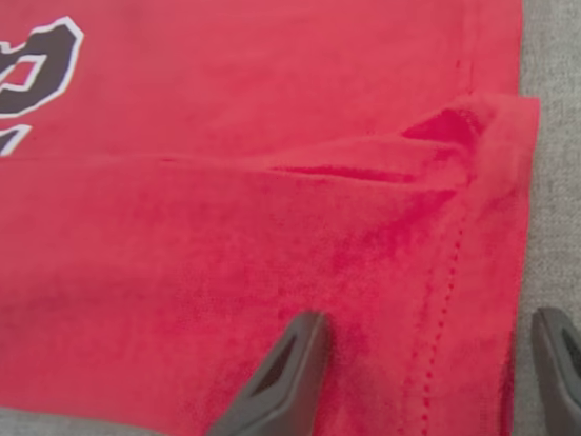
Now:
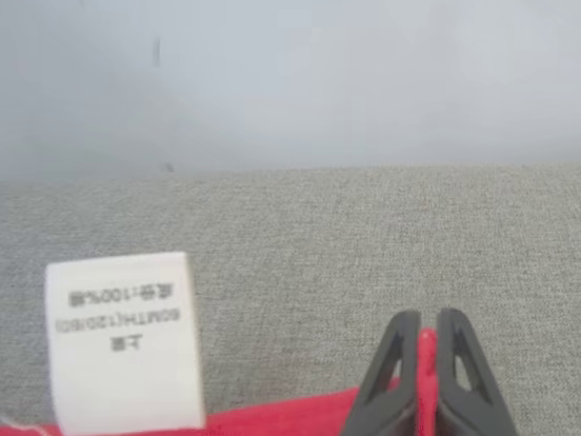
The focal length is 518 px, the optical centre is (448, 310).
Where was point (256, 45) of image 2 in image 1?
out of view
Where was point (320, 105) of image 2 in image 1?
out of view
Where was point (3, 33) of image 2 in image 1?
out of view
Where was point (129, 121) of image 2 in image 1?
out of view
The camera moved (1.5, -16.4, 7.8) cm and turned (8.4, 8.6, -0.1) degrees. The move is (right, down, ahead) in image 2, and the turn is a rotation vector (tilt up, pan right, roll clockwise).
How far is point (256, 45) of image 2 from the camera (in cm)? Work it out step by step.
Match in image 1: out of view, so can't triangulate
Estimated depth ≈ 31.0 cm
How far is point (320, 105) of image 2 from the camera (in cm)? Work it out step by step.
Match in image 1: out of view, so can't triangulate
Estimated depth ≈ 33.9 cm
